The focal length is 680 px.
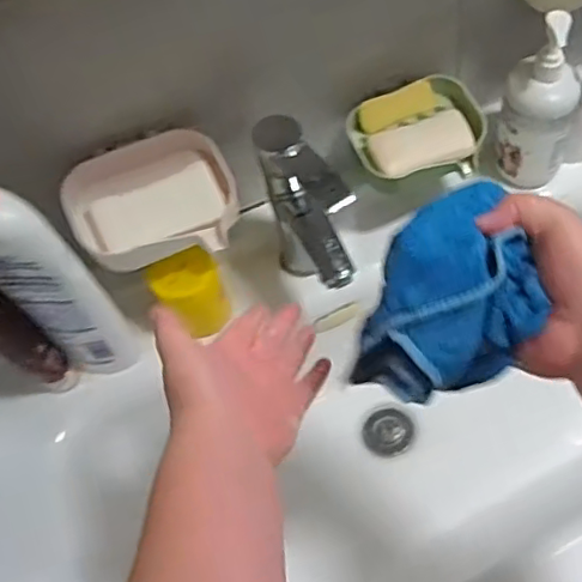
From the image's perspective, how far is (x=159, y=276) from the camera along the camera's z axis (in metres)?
0.659

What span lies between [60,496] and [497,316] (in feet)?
1.698

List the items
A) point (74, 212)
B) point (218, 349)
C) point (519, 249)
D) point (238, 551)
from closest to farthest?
point (238, 551) → point (519, 249) → point (218, 349) → point (74, 212)

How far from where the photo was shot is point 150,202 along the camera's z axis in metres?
0.623

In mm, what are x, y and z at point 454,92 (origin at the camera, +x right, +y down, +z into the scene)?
(169, -197, 688)

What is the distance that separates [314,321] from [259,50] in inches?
10.43

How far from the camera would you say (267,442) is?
39.2 cm

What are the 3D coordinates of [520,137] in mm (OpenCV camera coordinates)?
(238, -156, 685)

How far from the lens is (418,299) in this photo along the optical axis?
0.356m

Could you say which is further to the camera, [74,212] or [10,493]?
[10,493]

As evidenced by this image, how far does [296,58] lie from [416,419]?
15.83 inches

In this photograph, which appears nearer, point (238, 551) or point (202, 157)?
point (238, 551)

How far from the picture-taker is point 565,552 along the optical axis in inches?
21.93

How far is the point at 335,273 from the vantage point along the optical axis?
58.8 cm

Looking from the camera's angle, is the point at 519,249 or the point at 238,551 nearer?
the point at 238,551

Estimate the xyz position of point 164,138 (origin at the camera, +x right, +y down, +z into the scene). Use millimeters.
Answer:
(-101, -126, 624)

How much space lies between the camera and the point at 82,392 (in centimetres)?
71.0

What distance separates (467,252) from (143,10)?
0.428m

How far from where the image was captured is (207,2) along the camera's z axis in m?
0.660

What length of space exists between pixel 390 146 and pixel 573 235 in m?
0.349

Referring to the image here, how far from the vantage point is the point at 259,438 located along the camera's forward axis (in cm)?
39.0

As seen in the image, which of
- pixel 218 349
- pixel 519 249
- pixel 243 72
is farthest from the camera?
pixel 243 72

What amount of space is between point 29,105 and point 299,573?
495mm
